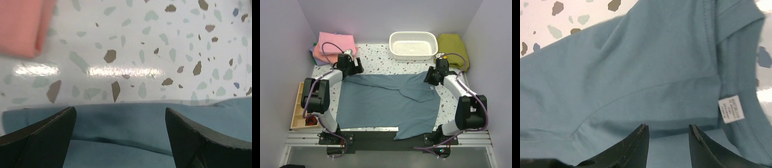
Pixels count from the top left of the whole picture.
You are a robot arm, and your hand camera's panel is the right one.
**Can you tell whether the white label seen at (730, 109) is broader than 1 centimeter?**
yes

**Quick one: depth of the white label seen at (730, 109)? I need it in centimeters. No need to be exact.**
around 19 centimeters

